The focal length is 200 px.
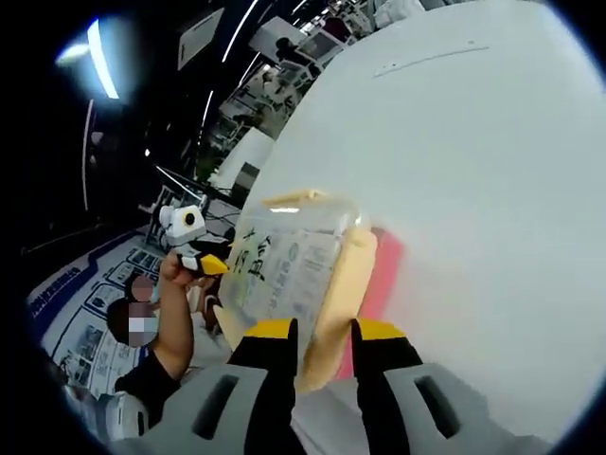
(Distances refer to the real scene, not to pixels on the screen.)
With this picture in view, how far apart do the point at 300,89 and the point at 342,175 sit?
11.598 feet

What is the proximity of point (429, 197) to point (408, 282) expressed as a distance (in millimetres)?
87

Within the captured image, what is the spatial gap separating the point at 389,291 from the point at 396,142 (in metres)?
0.194

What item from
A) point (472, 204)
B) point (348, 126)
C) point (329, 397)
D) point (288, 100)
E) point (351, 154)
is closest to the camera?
point (472, 204)

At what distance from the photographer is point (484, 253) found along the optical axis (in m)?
0.125

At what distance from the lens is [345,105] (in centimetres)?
41.0

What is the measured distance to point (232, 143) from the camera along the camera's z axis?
4393mm

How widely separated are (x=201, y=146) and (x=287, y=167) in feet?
16.309

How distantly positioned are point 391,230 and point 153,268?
12.387 ft

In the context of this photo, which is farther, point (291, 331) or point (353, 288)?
point (353, 288)

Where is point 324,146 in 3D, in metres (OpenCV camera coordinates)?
(0.000, -0.175, 0.393)

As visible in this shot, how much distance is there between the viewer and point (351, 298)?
11.9 centimetres

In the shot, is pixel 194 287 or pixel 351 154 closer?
pixel 351 154

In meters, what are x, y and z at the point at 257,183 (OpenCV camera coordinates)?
(-0.233, -0.164, 0.656)

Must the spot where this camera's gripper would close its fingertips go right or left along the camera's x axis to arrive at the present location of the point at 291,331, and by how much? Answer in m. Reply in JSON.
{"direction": "left", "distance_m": 0.028}

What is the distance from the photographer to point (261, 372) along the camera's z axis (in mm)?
55

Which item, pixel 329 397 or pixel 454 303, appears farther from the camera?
pixel 329 397

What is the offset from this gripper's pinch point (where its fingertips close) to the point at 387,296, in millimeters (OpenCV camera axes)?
(49, 7, 50)

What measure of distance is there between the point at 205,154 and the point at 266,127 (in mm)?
1685

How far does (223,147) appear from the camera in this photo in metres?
4.335

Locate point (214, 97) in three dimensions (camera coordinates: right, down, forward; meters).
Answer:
(-2.611, -3.170, 3.454)

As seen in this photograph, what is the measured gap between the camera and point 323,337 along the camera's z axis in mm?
115

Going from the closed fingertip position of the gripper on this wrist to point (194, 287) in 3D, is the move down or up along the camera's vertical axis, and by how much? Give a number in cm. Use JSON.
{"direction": "down", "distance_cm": 36.8}

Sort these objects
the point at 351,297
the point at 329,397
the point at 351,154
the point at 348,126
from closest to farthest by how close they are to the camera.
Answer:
the point at 351,297 → the point at 329,397 → the point at 351,154 → the point at 348,126

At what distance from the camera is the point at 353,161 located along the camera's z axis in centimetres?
29.8

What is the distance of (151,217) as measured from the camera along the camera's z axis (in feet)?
10.347

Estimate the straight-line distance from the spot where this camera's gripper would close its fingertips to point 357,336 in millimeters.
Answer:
41
